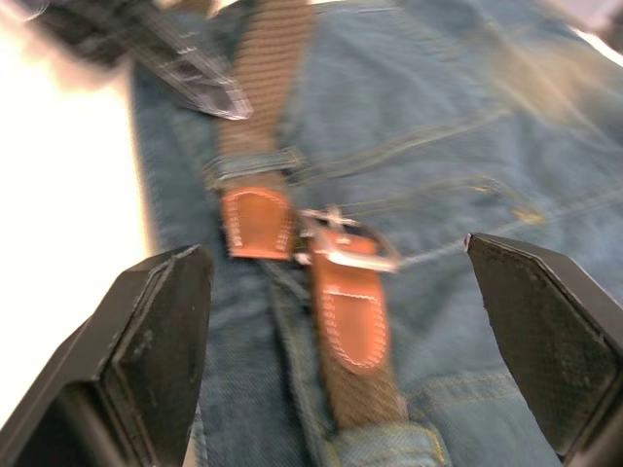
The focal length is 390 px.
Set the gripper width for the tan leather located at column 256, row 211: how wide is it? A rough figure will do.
I'd put it at 30mm.
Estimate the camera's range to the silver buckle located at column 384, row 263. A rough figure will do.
Roughly 168mm.
